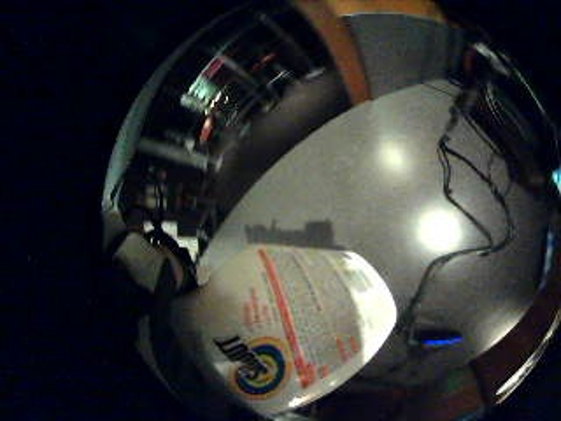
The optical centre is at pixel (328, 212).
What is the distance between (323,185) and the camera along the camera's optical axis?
235 mm

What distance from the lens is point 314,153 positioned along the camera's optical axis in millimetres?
247

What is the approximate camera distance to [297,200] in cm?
25.4

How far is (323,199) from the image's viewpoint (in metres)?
0.234

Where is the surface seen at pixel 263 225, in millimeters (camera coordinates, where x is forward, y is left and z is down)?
(286, 138, 28)

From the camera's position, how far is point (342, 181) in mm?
223

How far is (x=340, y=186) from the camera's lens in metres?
0.224

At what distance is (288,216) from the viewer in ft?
0.852

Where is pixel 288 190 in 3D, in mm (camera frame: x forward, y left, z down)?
(264, 77, -41)

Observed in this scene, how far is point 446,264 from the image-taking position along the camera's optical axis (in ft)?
0.503

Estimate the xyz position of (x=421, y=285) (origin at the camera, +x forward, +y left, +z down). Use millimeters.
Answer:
(164, -136, 107)

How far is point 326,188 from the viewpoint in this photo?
0.233m
